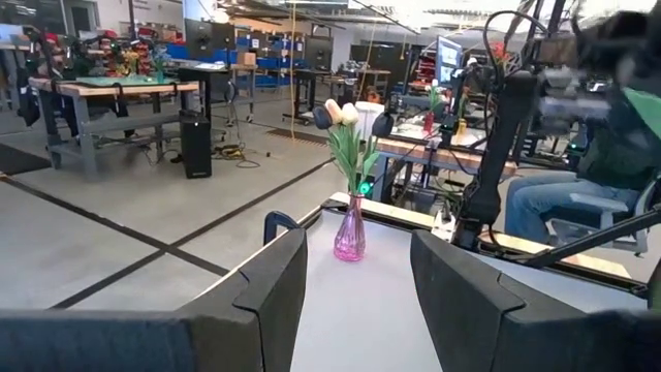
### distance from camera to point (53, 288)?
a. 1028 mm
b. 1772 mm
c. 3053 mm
b

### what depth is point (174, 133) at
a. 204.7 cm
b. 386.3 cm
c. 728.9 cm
b

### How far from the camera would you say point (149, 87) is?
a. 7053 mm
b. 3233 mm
b

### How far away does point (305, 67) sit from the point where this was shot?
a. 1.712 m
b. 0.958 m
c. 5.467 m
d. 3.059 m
c

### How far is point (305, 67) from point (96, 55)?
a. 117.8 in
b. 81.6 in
a

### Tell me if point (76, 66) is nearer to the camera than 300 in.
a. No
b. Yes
b

